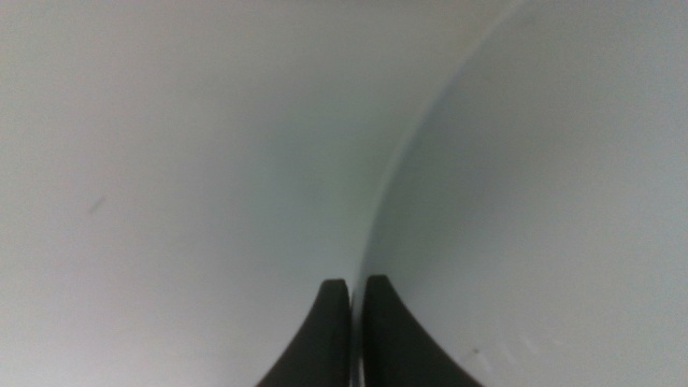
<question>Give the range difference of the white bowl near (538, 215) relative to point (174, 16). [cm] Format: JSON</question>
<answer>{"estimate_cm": 2.0}</answer>
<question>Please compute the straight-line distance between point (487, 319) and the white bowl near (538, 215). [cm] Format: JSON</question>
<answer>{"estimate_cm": 3.4}</answer>
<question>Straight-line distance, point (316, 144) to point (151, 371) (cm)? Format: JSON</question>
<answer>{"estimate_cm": 8.3}</answer>
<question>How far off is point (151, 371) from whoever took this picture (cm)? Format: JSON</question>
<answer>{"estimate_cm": 14.4}</answer>
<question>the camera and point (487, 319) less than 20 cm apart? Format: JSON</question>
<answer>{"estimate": true}</answer>
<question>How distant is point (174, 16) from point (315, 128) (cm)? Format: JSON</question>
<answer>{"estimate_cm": 4.3}</answer>
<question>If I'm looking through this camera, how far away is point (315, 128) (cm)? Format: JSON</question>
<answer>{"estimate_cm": 12.9}</answer>
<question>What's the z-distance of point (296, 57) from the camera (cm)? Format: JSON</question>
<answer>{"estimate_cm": 12.3}</answer>
